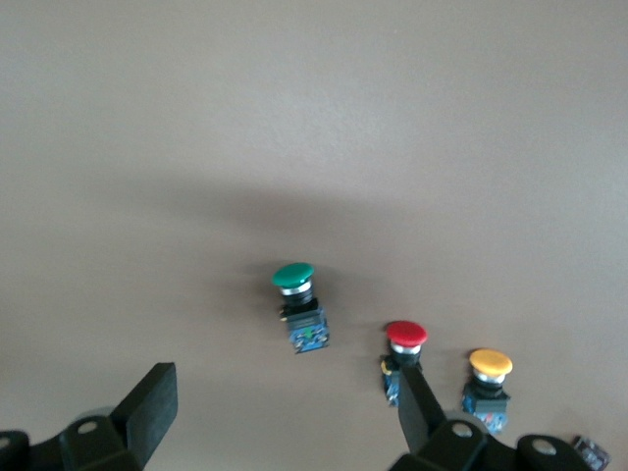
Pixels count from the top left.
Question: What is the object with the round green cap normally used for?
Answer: It is normally pressed by hand to switch or trigger something in an electrical circuit.

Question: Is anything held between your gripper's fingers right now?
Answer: No, your fingers are apart and nothing appears to be held between them.

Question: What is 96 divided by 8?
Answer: 96 divided by 8 is 12.

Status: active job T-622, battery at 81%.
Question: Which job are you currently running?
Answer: You are currently running job T-622.

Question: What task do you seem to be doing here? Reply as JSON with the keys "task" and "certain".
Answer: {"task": "reaching towards coloured push buttons, perhaps to pick one up", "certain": false}

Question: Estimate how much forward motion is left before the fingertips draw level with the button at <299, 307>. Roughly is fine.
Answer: 0.19 meters

